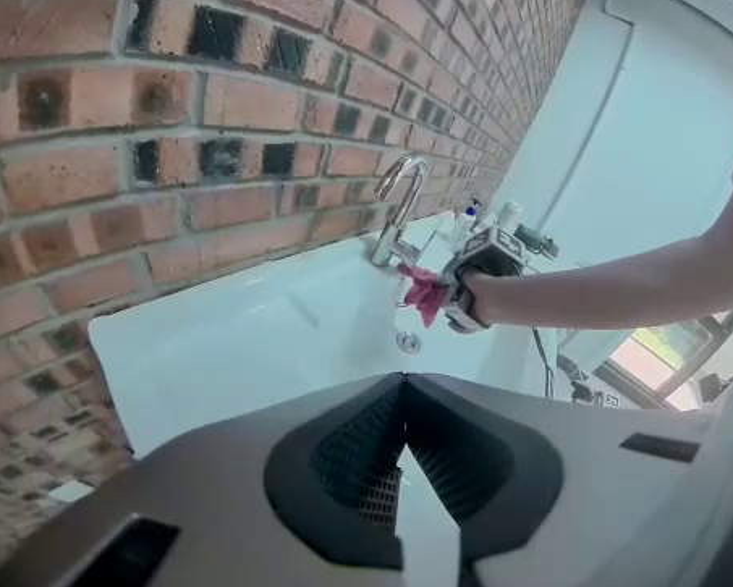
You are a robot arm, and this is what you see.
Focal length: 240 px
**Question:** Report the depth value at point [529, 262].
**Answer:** 99.2 centimeters

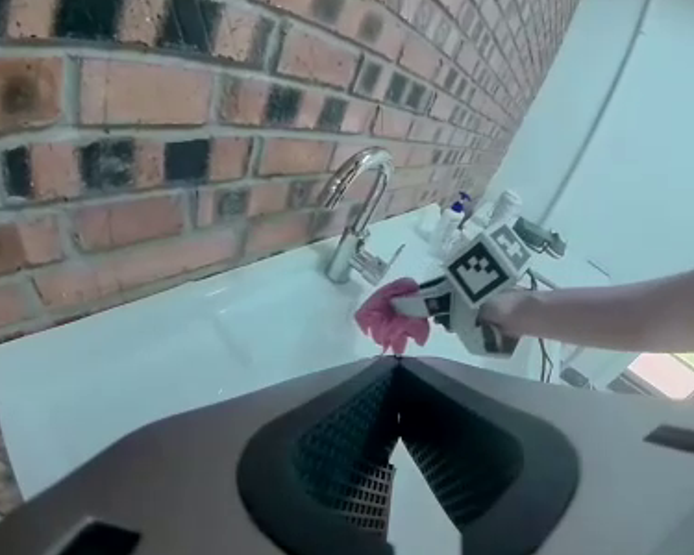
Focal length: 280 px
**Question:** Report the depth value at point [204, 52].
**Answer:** 17.9 centimeters

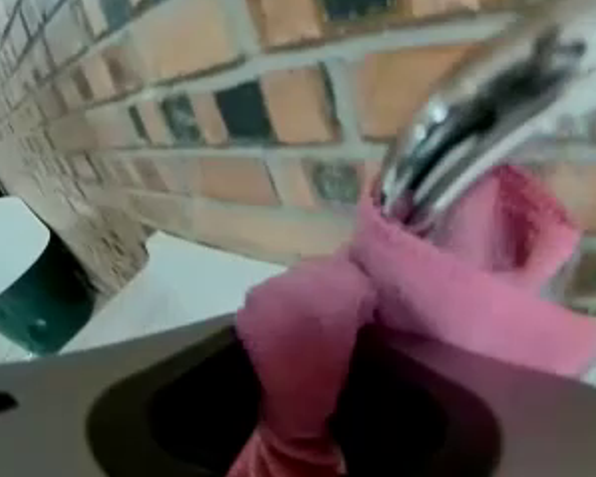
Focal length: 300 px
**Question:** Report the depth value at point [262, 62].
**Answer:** 15.8 centimeters

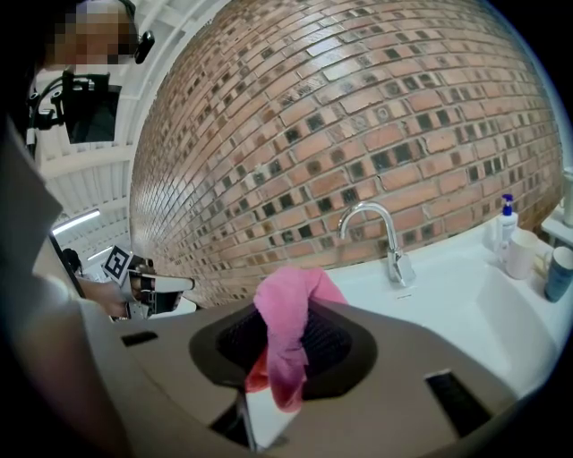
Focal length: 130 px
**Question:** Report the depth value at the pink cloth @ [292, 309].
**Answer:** 8.5 centimeters

